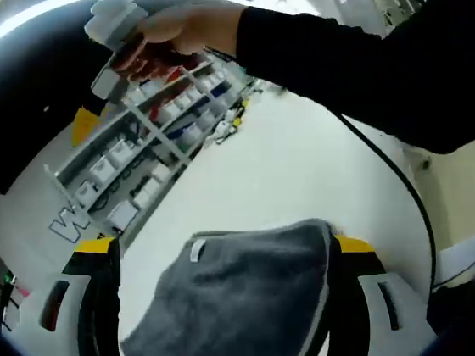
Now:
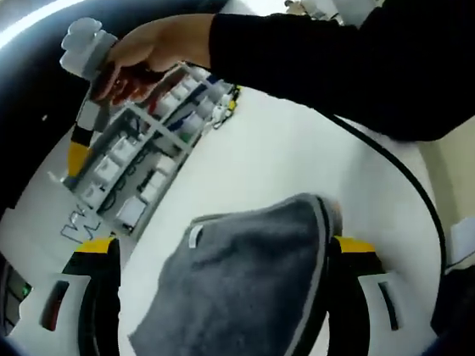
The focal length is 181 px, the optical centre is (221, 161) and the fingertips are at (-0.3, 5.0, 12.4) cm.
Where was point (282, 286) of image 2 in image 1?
[289, 302]
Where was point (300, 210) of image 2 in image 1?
[310, 235]
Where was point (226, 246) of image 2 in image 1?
[233, 262]
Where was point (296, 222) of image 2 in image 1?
[305, 245]
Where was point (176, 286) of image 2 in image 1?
[175, 298]
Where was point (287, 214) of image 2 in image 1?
[296, 238]
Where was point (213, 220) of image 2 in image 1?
[218, 237]
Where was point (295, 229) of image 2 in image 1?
[304, 251]
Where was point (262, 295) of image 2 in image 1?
[271, 310]
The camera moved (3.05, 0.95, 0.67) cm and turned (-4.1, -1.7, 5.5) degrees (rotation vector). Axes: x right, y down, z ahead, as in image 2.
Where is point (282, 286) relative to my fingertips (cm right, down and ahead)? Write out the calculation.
Match in image 1: (289, 302)
Lens distortion: too large to triangulate
Estimated depth ≈ 13.0 cm
Right of the camera ≈ 5.5 cm
Down from the camera ≈ 11.5 cm
From the fingertips = (right, down, depth) − fingertips = (5.5, 11.5, 13.0) − (-0.3, 5.0, 12.4) = (5.8, 6.5, 0.6) cm
If I closed now, would that point be between the fingertips? no
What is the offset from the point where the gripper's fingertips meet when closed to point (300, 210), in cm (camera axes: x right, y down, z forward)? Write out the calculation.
Match in image 1: (310, 235)
Lens distortion: too large to triangulate
Estimated depth ≈ 17.1 cm
Right of the camera ≈ 8.2 cm
Down from the camera ≈ 5.2 cm
From the fingertips = (right, down, depth) − fingertips = (8.2, 5.2, 17.1) − (-0.3, 5.0, 12.4) = (8.5, 0.2, 4.7) cm
If I closed now, would that point be between the fingertips? no
